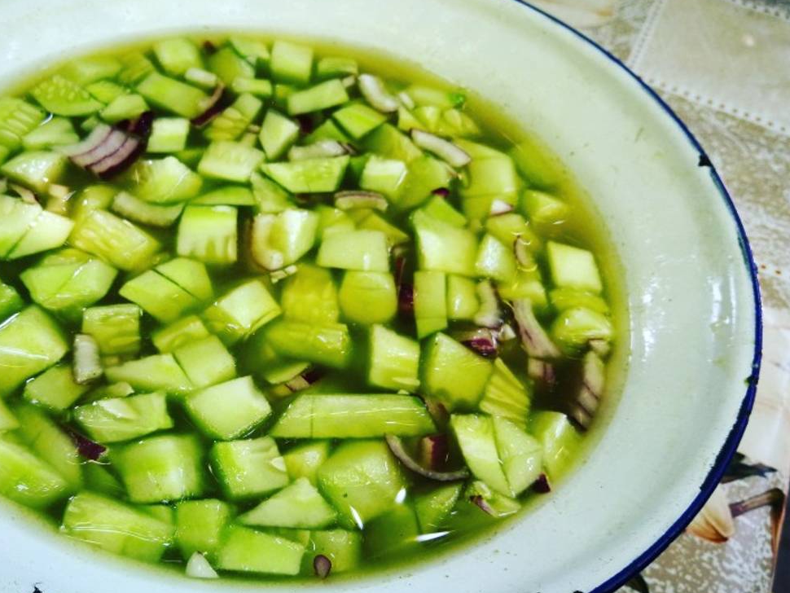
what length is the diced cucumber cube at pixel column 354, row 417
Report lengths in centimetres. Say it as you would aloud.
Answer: four centimetres
